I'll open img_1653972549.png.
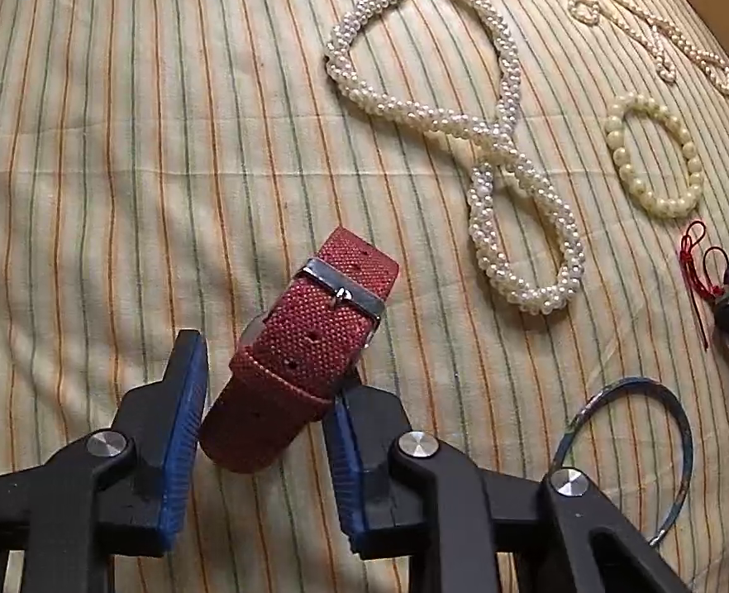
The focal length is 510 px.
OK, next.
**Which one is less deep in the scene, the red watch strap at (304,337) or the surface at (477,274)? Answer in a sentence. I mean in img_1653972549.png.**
That would be the red watch strap at (304,337).

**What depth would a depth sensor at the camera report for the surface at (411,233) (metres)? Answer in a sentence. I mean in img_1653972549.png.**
It's about 0.165 m away.

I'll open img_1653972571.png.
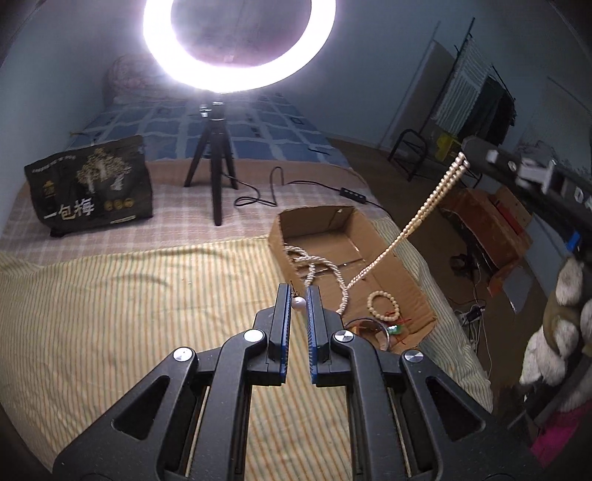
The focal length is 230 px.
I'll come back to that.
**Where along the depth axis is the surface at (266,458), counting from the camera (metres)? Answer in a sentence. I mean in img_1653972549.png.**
That's 0.109 m.

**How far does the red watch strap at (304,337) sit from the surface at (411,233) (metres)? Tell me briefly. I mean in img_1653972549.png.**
Somewhere around 0.078 m.

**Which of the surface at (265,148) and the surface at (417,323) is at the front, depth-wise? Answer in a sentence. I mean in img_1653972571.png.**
The nearer one is the surface at (417,323).

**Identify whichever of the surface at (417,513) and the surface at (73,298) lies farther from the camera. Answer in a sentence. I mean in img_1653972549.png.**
The farther one is the surface at (73,298).

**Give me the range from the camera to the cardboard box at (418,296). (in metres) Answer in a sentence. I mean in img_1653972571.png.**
It's 0.316 m away.

